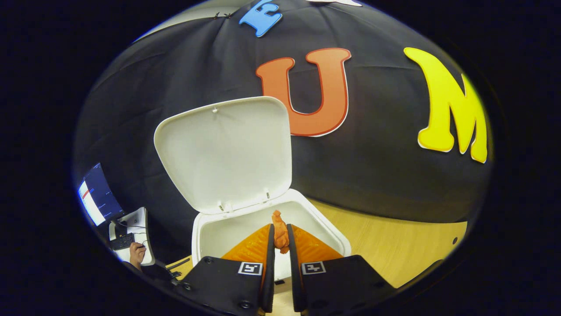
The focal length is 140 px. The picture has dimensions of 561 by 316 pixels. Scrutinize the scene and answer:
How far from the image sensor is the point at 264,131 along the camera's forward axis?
0.20 metres

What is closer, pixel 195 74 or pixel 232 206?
pixel 232 206

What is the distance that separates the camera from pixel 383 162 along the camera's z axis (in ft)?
1.11

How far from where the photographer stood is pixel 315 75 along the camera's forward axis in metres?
0.33

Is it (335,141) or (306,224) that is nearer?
(306,224)

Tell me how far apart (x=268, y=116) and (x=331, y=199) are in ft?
1.57

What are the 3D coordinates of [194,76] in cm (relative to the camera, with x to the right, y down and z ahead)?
(-34.9, -38.6, 35.7)

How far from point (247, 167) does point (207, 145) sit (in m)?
0.08

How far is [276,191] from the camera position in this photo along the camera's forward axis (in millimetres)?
273

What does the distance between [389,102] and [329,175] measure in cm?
34.7

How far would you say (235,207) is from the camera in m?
0.24

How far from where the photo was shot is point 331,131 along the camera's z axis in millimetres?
396

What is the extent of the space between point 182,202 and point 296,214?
791mm

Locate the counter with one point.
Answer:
[394, 237]

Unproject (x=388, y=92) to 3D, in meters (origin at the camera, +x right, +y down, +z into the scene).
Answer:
(0.274, -0.208, 0.238)

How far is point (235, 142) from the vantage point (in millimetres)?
195

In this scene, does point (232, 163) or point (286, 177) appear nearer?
point (232, 163)

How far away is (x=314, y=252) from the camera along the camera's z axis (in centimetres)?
9.1
